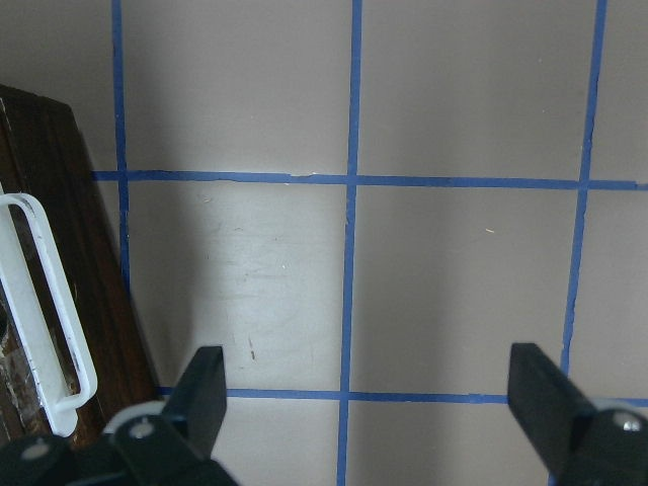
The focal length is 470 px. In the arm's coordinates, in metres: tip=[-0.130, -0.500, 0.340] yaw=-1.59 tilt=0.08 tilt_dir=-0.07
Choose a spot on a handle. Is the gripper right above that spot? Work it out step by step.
Handle: at (59, 405)
Spot straight below the gripper: (349, 240)
Error right in the image ~ -0.212 m
Error up in the image ~ -0.095 m
Image right, in the arm's axes = (cos(yaw), sin(yaw)) = (cos(-1.59), sin(-1.59)) = (-0.019, -1.000)
Image up, in the arm's axes = (-sin(yaw), cos(yaw)) = (1.000, -0.019)
Move = error right * image right + error up * image up = -0.212 * (-0.019, -1.000) + (-0.095) * (1.000, -0.019) = (-0.091, 0.214) m
Target = tip + move = (-0.130, -0.500) + (-0.091, 0.214) = (-0.221, -0.286) m
Length of the move = sqrt((-0.091)**2 + 0.214**2) = 0.233 m
Lined up (within 0.02 m)? 0.233 >= 0.02, so no
